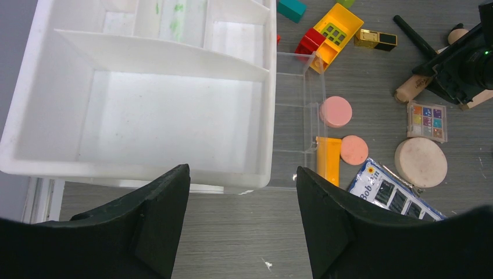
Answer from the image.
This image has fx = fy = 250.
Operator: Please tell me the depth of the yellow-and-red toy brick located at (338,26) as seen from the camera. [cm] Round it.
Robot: About 49 centimeters.
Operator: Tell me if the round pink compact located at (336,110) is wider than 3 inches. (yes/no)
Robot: No.
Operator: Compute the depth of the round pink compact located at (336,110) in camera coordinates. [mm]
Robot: About 439 millimeters.
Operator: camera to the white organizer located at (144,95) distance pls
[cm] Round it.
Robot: About 22 centimeters.
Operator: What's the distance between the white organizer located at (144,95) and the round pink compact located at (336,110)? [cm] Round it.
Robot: About 33 centimeters.
